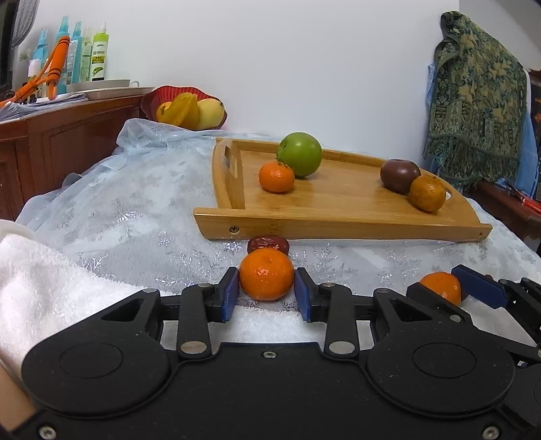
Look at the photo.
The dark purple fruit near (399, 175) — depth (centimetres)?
Roughly 33 cm.
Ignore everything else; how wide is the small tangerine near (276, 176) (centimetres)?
I'd put it at 4 cm.
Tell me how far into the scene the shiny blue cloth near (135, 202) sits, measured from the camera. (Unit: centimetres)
That's 24 cm.
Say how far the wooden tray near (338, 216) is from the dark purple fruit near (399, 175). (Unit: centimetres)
approx 19 cm
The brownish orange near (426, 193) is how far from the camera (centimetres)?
Roughly 28 cm.
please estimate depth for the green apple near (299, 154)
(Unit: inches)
The depth is 12 in.
